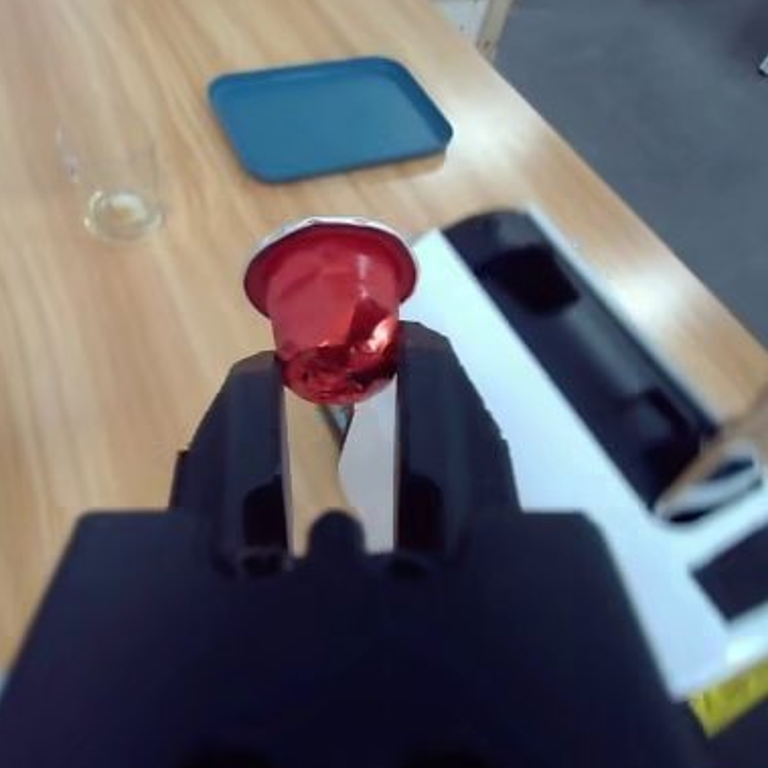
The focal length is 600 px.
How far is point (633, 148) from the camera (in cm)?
202.8
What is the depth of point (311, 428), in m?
0.453
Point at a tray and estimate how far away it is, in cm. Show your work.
Position in the image: (335, 116)
Opposite edges: (226, 132), (435, 104)
Apparent span = sqrt((435 - 226)^2 + (132 - 104)^2) = 211 px
Physical span ≈ 24.1 cm
Depth = focal length * physical span / apparent span = 600 * 24.1 / 211 = 68.5 cm
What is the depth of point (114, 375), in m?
0.457
